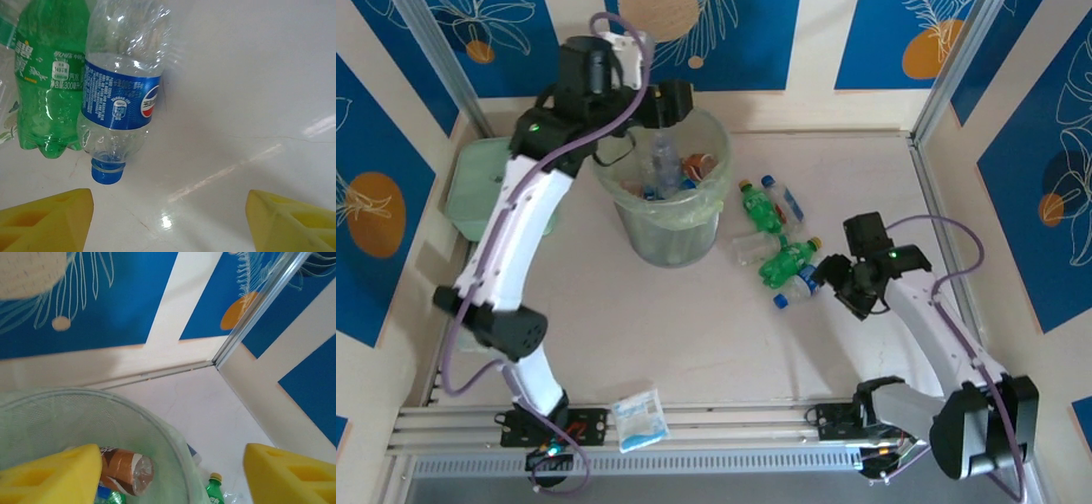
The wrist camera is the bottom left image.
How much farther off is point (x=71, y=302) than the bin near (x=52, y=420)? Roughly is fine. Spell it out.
Twelve centimetres
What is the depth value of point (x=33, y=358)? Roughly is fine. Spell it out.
Forty-six centimetres
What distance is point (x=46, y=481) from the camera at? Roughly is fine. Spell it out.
Six centimetres
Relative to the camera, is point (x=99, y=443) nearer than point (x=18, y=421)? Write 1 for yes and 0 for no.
0
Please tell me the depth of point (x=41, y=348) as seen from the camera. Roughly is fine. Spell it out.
Forty-five centimetres
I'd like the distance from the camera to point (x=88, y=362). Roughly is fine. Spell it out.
Fifty-six centimetres
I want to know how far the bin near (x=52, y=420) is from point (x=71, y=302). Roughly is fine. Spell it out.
Twenty-four centimetres
